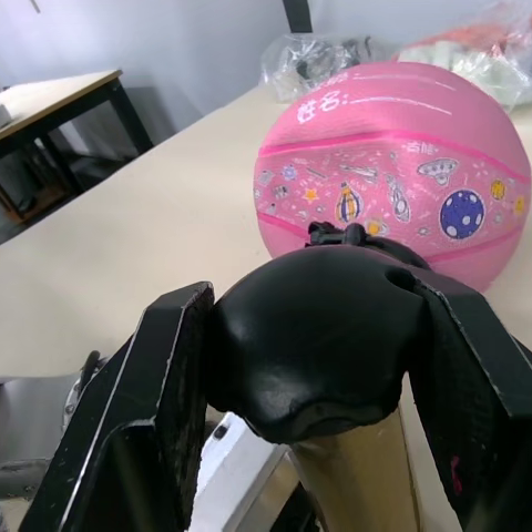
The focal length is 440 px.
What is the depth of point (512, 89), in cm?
45.6
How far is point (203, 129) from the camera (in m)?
0.81
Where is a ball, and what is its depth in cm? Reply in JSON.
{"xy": [397, 149], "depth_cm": 22.6}
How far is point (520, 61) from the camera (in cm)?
45.7
